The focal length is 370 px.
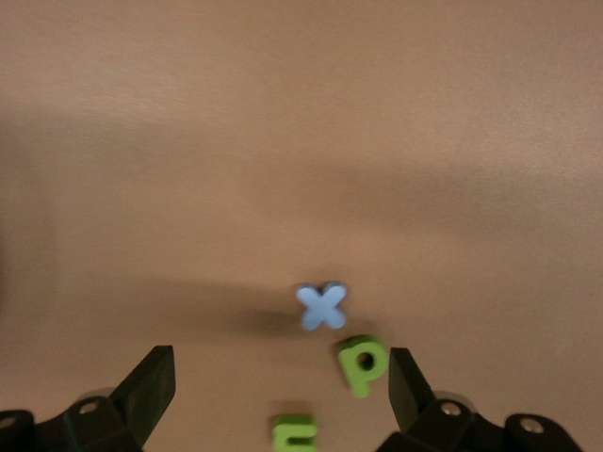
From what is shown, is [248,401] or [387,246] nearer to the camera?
[387,246]

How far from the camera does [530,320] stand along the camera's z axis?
200 millimetres

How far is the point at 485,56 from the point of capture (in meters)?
0.17

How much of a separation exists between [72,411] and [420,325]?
163mm

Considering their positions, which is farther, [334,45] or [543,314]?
[543,314]

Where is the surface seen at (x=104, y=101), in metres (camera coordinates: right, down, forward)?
(-0.096, -0.062, 0.173)

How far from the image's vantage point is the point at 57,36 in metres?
0.17

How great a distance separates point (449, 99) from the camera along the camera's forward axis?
0.17 metres

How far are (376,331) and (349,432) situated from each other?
0.07m

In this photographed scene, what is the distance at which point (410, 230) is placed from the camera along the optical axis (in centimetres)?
18.8

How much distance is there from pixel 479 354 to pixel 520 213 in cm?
8.2

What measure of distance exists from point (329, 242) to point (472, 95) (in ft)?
0.33

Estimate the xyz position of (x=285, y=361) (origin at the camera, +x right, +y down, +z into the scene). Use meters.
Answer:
(-0.010, 0.074, 0.205)

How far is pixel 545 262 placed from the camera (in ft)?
0.63

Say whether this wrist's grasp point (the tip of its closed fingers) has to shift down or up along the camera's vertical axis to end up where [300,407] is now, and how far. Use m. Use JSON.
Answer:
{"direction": "down", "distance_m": 0.041}

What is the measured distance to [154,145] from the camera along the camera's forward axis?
0.18 m

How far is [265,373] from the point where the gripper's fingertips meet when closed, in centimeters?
4.8

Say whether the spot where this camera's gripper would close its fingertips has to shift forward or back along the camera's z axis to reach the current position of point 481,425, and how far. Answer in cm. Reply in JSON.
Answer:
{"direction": "back", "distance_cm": 6.1}

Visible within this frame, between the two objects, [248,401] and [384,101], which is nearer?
[384,101]

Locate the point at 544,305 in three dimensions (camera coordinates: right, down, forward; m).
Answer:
(0.131, 0.041, 0.199)

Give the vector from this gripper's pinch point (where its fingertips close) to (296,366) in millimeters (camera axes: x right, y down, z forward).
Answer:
(6, 15, 42)

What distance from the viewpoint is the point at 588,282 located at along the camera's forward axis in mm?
196

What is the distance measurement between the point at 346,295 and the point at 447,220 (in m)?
0.07

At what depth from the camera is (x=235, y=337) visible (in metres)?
0.20

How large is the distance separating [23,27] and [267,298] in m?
0.17
